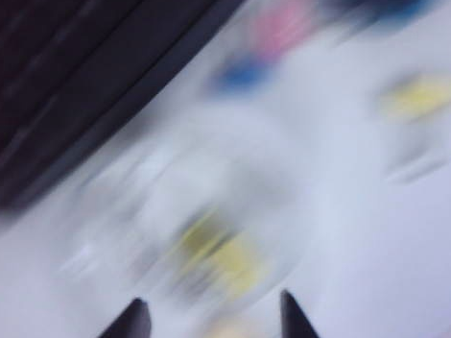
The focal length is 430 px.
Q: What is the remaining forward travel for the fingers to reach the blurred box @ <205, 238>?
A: 10.7 cm.
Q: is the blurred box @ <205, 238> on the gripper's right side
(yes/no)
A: No.
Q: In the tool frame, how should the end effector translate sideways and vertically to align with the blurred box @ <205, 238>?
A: Left by 1.9 cm / down by 7.8 cm.
